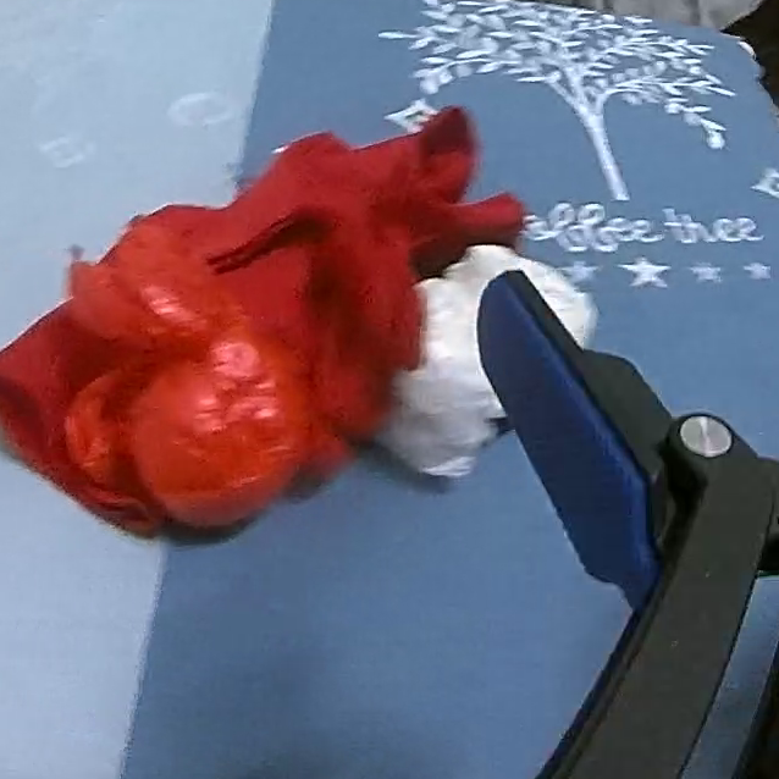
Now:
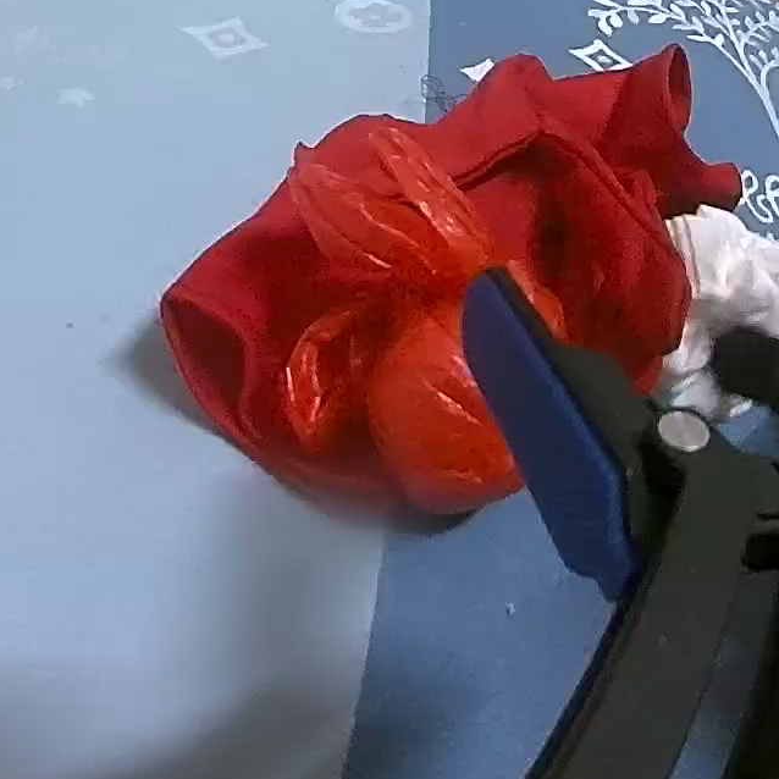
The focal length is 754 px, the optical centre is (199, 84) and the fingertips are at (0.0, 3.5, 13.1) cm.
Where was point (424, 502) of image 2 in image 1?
[186, 518]
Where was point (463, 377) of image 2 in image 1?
[199, 418]
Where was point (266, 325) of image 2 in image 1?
[60, 387]
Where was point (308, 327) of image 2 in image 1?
[86, 387]
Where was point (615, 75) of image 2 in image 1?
[411, 137]
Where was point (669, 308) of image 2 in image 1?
[394, 352]
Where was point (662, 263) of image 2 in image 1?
[402, 309]
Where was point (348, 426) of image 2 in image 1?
[123, 461]
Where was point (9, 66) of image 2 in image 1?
out of view
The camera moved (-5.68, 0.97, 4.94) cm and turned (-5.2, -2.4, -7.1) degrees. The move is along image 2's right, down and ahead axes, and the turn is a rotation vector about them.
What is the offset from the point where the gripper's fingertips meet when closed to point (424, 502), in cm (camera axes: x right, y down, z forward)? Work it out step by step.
Match in image 1: (186, 518)
Lens distortion: too large to triangulate
Depth ≈ 13.4 cm
Right of the camera ≈ 4.7 cm
Down from the camera ≈ 8.7 cm
Offset = (right, down, depth) - fingertips = (4.7, 8.7, 13.4) - (0.0, 3.5, 13.1) = (4.7, 5.2, 0.3) cm
Between the fingers? no
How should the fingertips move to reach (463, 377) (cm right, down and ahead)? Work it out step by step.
Match in image 1: (199, 418)
Lens distortion: too large to triangulate
Depth ≈ 13.3 cm
Right of the camera ≈ 5.2 cm
Down from the camera ≈ 5.7 cm
Offset = (right, down, depth) - fingertips = (5.2, 5.7, 13.3) - (0.0, 3.5, 13.1) = (5.2, 2.2, 0.2) cm
Between the fingers? no
